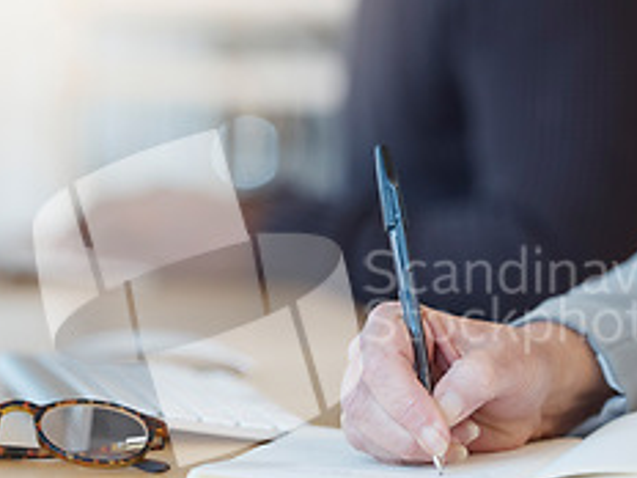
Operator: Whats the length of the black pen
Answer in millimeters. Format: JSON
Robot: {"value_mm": 141}
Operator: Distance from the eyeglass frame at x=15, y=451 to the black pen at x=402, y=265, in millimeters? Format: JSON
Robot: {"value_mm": 186}
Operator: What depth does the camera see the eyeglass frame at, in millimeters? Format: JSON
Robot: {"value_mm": 907}
